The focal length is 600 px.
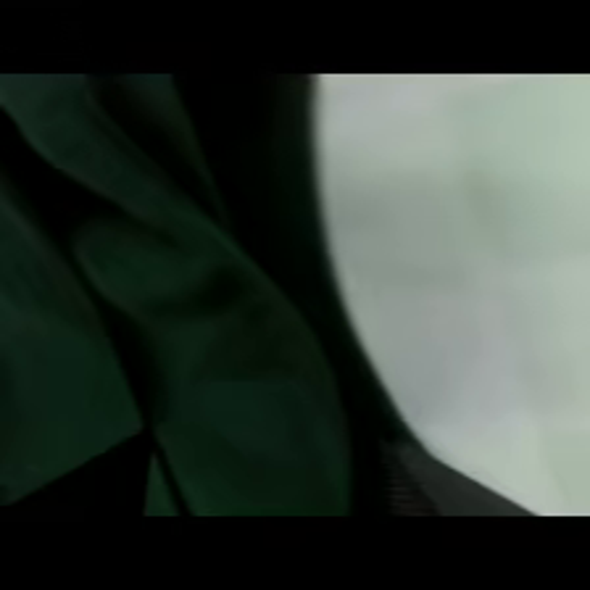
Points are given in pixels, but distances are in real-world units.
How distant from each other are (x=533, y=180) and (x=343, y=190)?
1.89 inches

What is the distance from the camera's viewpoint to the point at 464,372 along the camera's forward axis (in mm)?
166

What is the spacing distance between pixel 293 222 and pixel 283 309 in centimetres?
2.7

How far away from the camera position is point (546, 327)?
0.498 ft

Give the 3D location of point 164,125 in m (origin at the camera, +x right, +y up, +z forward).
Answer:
(-0.028, 0.062, 0.186)

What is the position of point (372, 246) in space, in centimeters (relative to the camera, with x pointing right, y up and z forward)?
(3.2, 2.3, 16.8)

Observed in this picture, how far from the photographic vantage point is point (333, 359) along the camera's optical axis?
7.38 inches

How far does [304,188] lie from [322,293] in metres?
0.032

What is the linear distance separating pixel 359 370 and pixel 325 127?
2.83 inches

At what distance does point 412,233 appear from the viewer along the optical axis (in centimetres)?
16.2

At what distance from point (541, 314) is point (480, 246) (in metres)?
0.023

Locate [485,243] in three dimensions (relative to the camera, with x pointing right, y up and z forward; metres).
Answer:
(0.058, 0.021, 0.154)

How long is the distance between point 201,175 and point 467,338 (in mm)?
93

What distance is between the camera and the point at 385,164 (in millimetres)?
161

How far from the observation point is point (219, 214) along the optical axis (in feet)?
0.621

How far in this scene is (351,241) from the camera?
171mm

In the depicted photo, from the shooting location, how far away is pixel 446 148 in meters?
0.153

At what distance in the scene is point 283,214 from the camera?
0.597 feet
